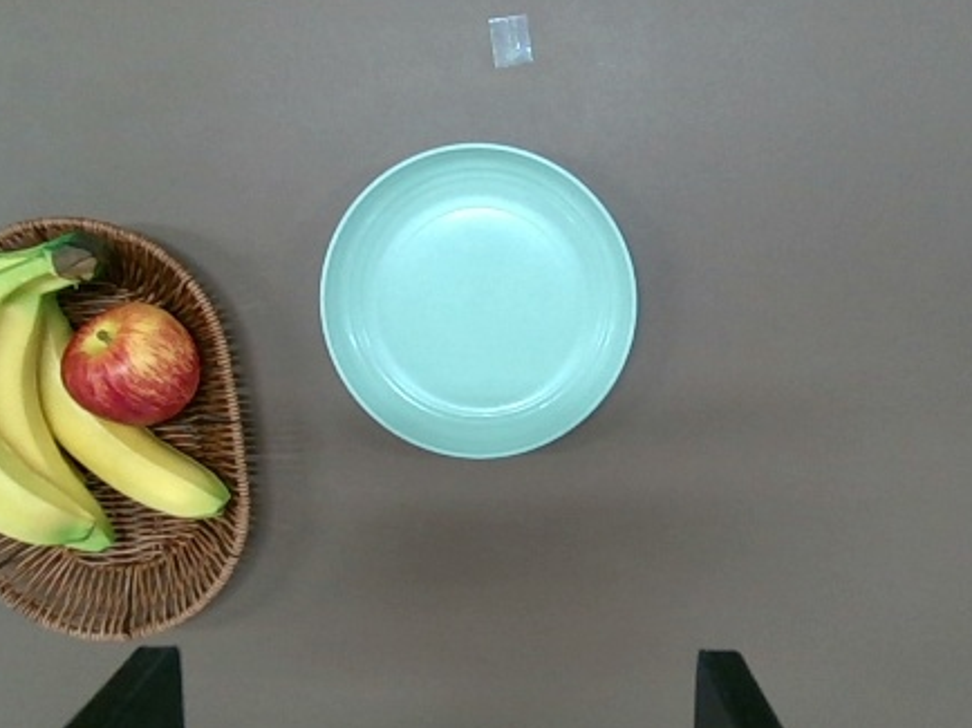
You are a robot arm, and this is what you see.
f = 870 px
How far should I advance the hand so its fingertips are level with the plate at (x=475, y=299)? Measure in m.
0.404 meters

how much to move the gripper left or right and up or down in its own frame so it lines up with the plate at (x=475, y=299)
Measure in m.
left by 0.004 meters; up by 0.053 meters

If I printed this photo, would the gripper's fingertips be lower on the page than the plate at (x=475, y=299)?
yes

